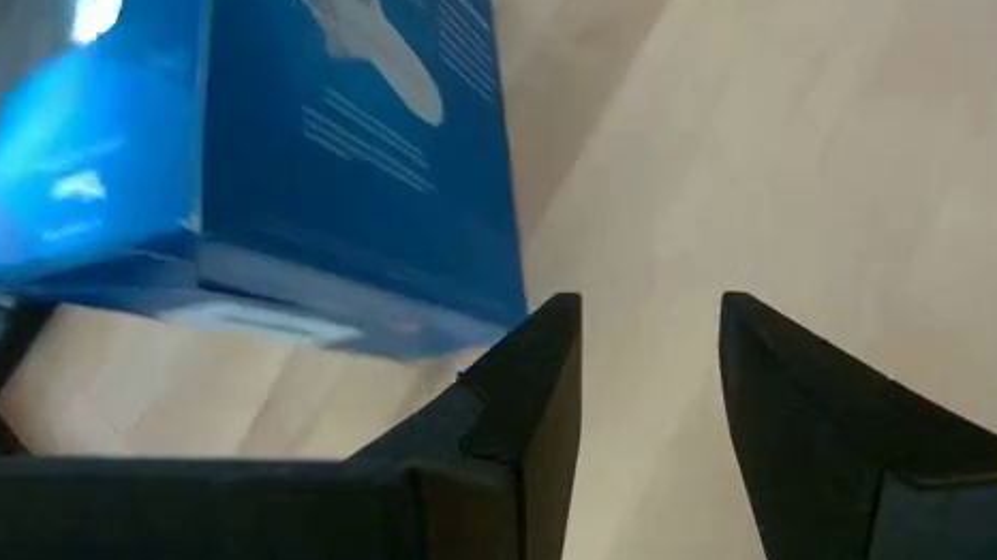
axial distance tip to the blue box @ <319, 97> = 98 millimeters.
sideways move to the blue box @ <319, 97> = Left 85 millimeters.
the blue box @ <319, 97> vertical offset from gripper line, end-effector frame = Up 19 millimeters.
